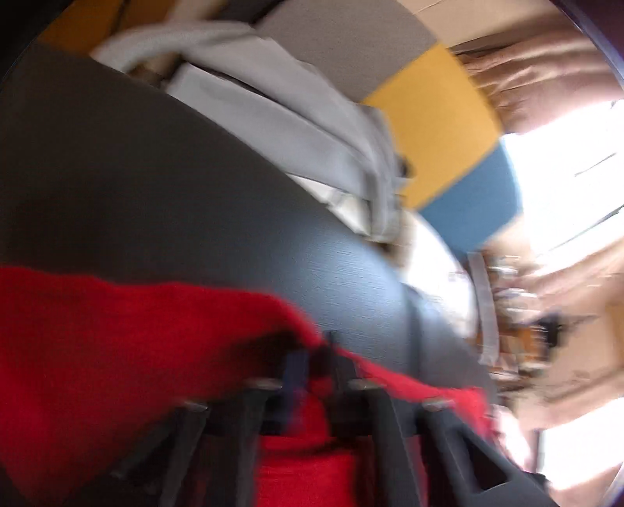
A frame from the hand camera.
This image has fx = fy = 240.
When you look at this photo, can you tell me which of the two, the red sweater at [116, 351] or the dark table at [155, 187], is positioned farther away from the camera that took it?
Looks like the dark table.

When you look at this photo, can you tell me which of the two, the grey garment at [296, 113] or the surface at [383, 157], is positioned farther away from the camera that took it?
Looks like the surface at [383, 157].

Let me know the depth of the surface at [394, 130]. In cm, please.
The surface at [394, 130] sits about 55.5 cm away.

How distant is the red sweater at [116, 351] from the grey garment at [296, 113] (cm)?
It's about 42.4 cm.

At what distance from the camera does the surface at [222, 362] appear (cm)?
Roughly 10.2 cm.

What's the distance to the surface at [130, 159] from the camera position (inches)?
I'd say 4.2 in.

